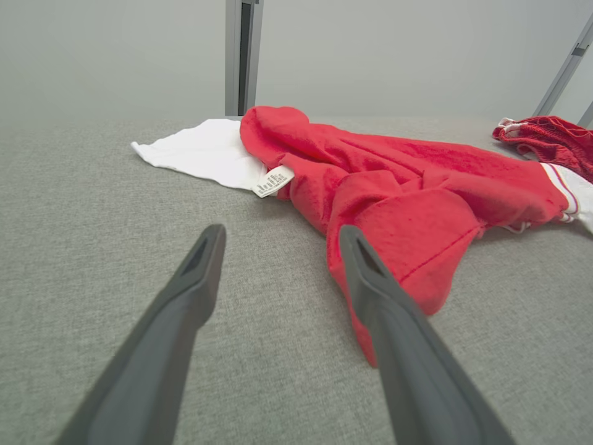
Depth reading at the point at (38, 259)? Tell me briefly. The depth is 16.9 cm.
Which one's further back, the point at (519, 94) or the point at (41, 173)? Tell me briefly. The point at (519, 94) is further.
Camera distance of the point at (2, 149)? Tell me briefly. Roughly 25.8 cm from the viewpoint.
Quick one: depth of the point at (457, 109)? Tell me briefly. The camera is 89.7 cm from the point at (457, 109).
